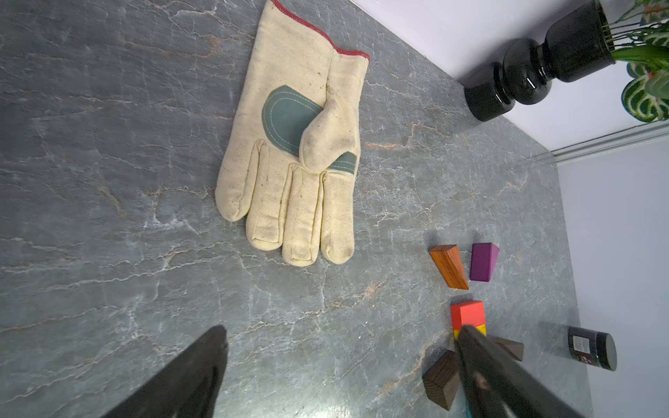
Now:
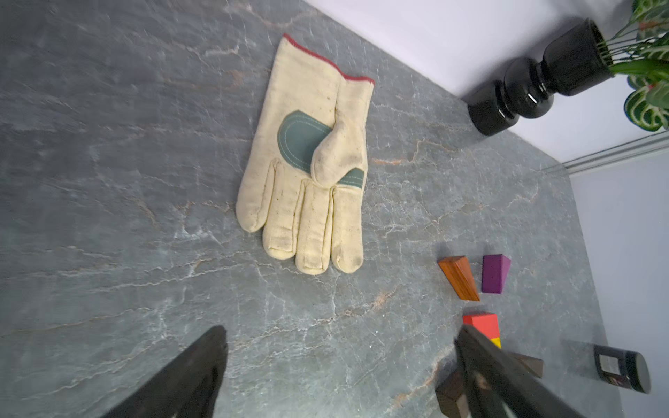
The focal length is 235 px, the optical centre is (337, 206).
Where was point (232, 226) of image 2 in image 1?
[211, 215]
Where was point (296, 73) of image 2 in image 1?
[283, 42]
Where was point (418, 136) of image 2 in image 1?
[414, 119]
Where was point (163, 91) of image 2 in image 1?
[126, 56]
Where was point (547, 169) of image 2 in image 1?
[537, 157]
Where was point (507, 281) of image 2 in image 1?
[495, 269]
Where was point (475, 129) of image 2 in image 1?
[470, 113]
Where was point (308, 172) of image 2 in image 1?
[297, 156]
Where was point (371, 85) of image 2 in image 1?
[366, 60]
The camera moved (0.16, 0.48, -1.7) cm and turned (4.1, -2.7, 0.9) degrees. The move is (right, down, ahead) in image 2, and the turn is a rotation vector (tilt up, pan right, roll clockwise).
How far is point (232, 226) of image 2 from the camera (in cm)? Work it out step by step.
Match in image 1: (211, 215)
Lens distortion: small
With the camera's turn undone = (211, 215) rotated by (-4.1, 2.7, -0.9) degrees = (225, 233)
Disparity in x = 225 - 232 = -7 px, too small to triangulate
Depth by eye ≈ 21.9 cm
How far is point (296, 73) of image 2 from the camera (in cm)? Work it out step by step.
Match in image 1: (283, 42)
Lens distortion: small, but non-square pixels can throw off triangulation
Depth by eye ≈ 27.8 cm
